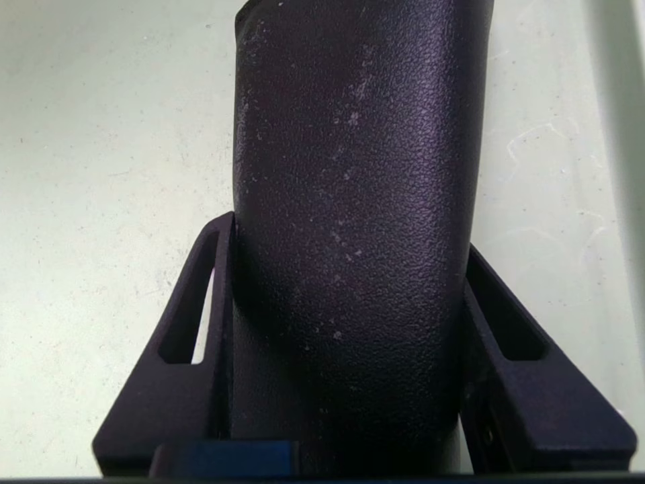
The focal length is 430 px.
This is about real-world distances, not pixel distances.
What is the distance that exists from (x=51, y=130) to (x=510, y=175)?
166mm

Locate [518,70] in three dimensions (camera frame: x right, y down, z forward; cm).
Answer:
(5.7, -5.0, 13.0)

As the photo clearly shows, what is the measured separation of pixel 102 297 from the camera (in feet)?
0.513

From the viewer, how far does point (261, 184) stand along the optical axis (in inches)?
4.56

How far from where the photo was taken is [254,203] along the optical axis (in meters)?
0.117

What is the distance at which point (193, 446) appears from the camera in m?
0.065

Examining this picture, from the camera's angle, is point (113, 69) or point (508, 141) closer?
point (508, 141)

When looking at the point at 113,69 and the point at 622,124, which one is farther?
the point at 113,69

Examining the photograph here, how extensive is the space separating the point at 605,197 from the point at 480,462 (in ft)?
0.266

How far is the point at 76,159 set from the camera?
16.0cm

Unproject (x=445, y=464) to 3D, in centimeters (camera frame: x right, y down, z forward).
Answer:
(2.9, 5.3, 10.4)

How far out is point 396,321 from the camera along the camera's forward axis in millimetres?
100

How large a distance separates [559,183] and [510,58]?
0.131ft

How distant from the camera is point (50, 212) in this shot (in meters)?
0.162

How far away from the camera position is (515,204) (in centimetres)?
12.9

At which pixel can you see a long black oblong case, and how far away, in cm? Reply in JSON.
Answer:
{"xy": [352, 222], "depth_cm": 10.4}

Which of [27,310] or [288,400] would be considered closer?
[288,400]

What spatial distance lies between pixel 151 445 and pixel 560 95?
0.136 meters
